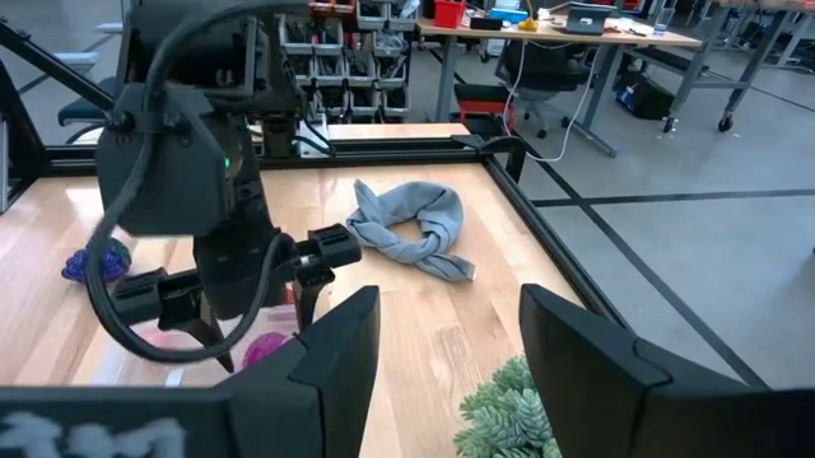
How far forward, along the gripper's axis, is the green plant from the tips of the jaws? Around 3.5 in.
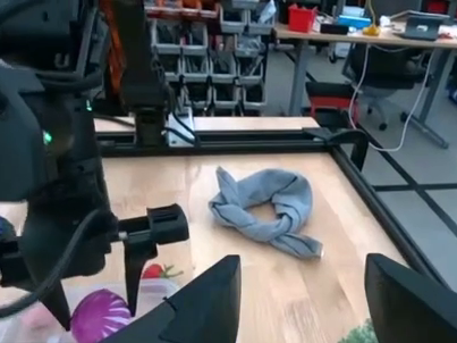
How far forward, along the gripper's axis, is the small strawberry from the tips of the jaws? Around 11.9 in.
